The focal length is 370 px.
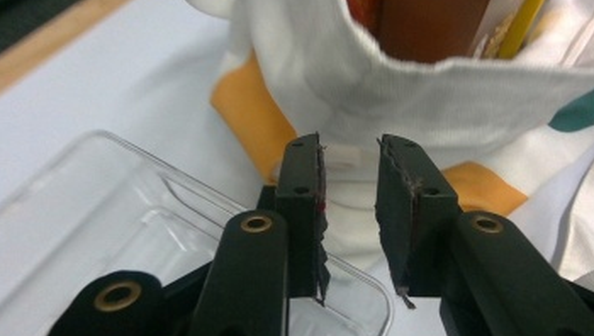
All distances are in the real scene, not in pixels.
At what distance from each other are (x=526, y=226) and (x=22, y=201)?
12.69 inches

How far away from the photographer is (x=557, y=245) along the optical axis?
207 mm

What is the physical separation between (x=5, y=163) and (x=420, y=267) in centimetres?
30.3

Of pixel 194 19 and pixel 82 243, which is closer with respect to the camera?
pixel 82 243

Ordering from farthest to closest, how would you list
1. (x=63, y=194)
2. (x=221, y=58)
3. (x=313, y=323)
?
(x=221, y=58)
(x=63, y=194)
(x=313, y=323)

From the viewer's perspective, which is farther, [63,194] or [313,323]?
[63,194]

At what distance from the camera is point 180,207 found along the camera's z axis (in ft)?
0.792

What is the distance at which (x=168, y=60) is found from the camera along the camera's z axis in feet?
1.043

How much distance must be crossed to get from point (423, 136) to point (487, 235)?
0.090 m

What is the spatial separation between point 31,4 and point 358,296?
1.839 metres

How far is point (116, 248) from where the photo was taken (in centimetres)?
23.0

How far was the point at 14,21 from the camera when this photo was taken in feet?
4.721

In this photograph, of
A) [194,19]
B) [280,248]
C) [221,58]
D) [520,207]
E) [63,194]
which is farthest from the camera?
[194,19]

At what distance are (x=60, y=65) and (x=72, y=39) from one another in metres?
0.064

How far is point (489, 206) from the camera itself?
0.190m

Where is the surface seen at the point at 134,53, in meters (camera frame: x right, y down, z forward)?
(-0.142, -0.101, 0.326)

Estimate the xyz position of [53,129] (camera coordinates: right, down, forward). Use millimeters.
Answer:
(-183, -29, 285)

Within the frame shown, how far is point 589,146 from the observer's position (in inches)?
8.96

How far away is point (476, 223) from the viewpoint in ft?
0.232

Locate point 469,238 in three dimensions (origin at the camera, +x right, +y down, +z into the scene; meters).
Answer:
(0.032, 0.013, 0.067)

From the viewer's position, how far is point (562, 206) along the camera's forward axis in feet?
0.722

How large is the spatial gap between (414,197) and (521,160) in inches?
6.81

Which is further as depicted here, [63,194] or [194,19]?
[194,19]
